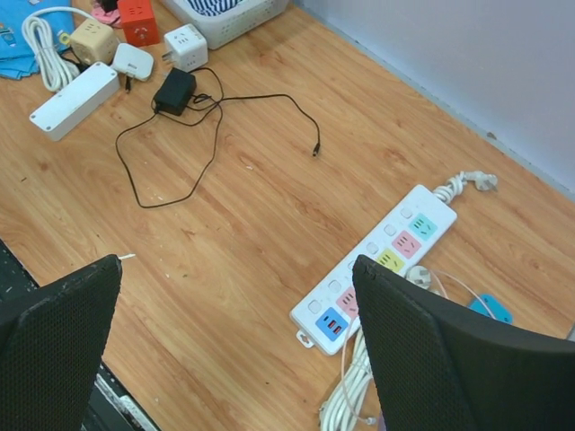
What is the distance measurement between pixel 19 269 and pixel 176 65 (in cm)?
42.7

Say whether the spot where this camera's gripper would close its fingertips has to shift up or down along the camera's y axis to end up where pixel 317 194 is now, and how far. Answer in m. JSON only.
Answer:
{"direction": "up", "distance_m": 0.053}

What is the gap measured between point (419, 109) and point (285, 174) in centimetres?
29.6

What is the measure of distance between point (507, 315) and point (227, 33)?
2.145ft

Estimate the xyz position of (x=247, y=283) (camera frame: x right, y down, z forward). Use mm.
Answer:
(-60, 99, 562)

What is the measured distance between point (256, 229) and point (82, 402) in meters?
0.488

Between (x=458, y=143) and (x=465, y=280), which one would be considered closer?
(x=465, y=280)

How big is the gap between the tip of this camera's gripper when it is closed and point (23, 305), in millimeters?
75

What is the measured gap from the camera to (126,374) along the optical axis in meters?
0.488

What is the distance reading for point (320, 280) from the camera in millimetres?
580

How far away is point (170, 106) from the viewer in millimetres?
633

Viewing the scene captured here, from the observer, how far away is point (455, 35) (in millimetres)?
670

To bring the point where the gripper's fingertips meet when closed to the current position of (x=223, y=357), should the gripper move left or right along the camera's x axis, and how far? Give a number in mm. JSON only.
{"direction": "left", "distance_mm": 68}

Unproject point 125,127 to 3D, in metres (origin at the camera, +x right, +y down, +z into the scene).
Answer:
(-0.278, -0.152, 0.636)

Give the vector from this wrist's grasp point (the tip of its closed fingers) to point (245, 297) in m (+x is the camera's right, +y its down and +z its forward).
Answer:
(-0.041, 0.099, 0.405)

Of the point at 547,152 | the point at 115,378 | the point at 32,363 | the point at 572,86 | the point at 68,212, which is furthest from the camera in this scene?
the point at 547,152

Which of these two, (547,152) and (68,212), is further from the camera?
(547,152)

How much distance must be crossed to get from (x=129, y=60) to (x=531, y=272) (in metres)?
0.750

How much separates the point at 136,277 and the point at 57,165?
234 mm

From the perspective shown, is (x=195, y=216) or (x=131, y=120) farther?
(x=131, y=120)

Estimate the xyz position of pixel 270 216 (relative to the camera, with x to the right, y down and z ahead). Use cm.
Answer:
(-2.8, 0.2, 60.9)

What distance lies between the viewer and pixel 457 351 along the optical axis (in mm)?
77

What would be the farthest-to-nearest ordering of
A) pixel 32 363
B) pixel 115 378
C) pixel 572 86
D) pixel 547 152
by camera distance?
pixel 547 152 → pixel 572 86 → pixel 115 378 → pixel 32 363

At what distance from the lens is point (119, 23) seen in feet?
2.332

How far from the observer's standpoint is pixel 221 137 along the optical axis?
0.654 metres

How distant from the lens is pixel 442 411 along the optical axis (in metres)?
0.083

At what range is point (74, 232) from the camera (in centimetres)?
55.2
